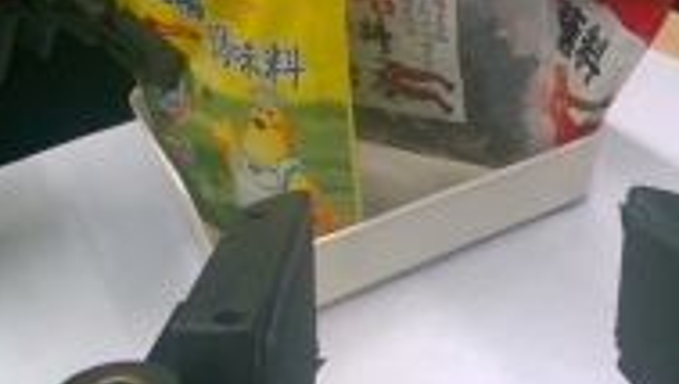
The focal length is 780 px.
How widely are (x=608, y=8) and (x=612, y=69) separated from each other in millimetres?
30

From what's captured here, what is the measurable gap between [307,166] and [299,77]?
0.152 feet

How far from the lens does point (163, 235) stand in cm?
47.8

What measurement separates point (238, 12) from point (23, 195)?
0.275m

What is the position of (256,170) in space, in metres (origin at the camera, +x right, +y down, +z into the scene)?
(-0.039, -0.010, 0.380)

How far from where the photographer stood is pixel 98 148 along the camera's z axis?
1.885 feet

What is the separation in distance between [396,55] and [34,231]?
27.4cm

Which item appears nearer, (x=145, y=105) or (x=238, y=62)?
(x=238, y=62)

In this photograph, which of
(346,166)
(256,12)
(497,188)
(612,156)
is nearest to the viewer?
(256,12)

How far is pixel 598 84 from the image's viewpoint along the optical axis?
1.267ft

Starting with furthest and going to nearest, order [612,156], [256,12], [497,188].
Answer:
1. [612,156]
2. [497,188]
3. [256,12]

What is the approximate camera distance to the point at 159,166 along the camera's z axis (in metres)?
0.540

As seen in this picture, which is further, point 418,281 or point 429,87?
point 418,281

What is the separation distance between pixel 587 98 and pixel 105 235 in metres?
0.293

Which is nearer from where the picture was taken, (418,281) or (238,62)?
(238,62)

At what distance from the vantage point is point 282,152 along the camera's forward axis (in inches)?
14.40

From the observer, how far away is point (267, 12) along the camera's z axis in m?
0.325

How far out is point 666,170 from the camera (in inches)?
17.75

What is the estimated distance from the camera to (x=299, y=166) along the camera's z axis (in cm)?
36.5

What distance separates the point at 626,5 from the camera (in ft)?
1.176

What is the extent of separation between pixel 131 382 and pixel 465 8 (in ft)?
0.895

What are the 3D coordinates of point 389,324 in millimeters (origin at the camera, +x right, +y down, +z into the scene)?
(26, 66, 385)

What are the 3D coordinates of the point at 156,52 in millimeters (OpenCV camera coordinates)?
(-86, -67, 380)
